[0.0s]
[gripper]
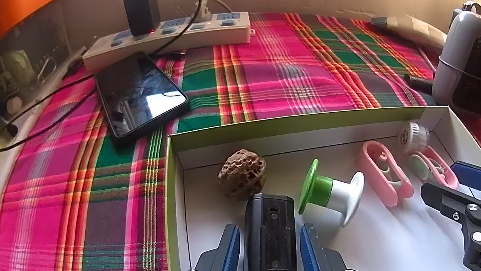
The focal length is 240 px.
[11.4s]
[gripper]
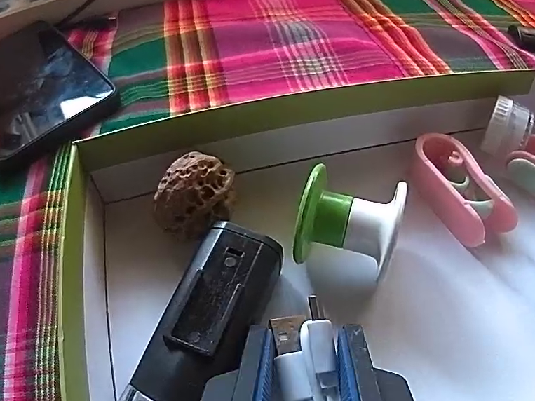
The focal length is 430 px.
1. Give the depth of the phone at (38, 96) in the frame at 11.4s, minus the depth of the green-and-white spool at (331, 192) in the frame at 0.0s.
3 inches
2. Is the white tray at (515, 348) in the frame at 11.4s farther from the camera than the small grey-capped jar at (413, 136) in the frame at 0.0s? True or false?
false
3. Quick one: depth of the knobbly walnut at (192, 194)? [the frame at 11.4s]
5 inches
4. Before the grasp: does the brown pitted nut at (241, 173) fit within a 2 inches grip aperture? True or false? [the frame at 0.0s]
true
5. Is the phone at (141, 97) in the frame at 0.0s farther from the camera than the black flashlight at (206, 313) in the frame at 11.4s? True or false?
true
